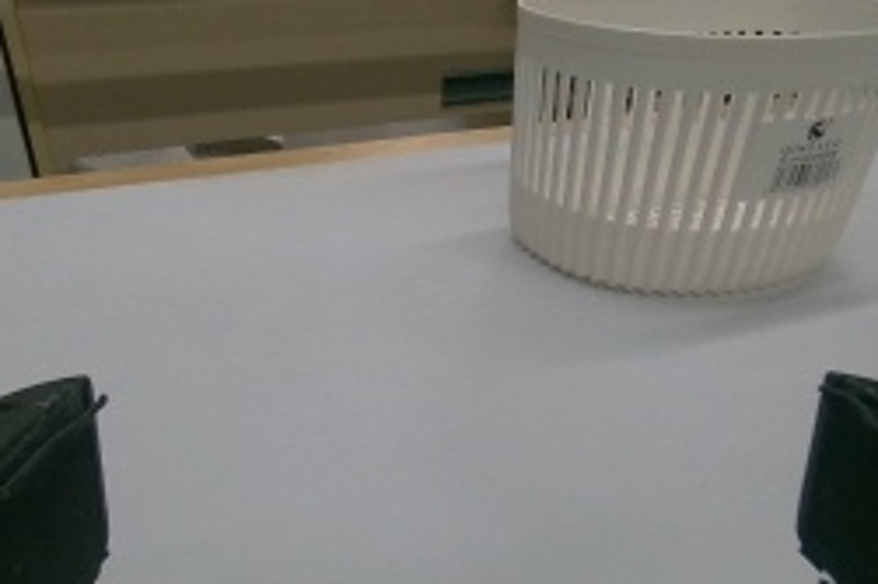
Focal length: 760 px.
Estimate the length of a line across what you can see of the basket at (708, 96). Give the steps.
Physical size: about 14.6 cm
Edge pixels: (518, 57), (862, 185)
Size in pixels = sqrt((862 - 518)^2 + (185 - 57)^2) = 367 px
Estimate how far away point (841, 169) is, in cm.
28.8
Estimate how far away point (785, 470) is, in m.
0.222
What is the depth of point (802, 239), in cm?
30.2
